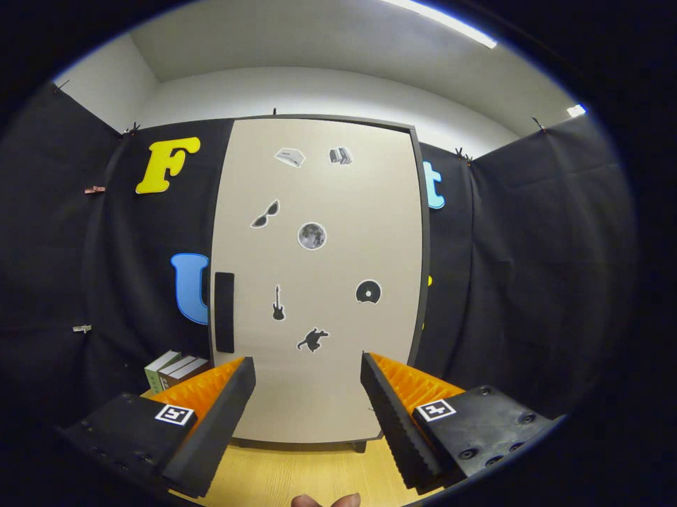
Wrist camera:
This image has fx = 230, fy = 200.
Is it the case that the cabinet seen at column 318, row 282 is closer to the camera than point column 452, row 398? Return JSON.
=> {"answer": false}
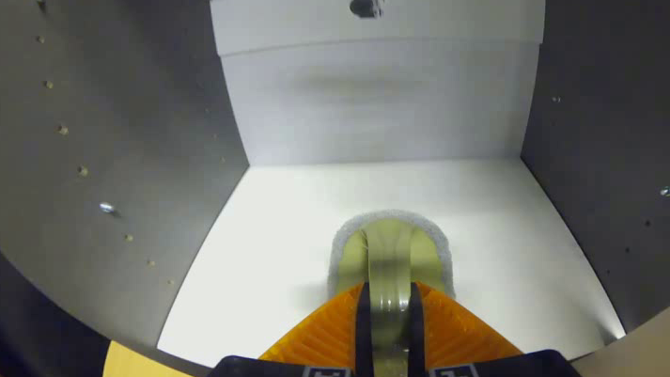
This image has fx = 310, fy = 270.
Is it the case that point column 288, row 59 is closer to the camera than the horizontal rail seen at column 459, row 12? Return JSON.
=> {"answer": false}
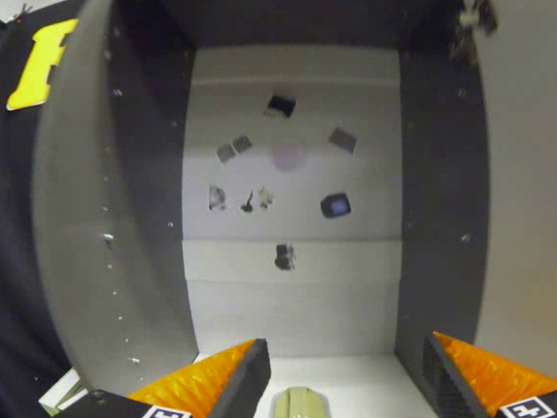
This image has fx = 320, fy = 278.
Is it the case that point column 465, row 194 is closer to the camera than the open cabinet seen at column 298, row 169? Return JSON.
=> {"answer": true}
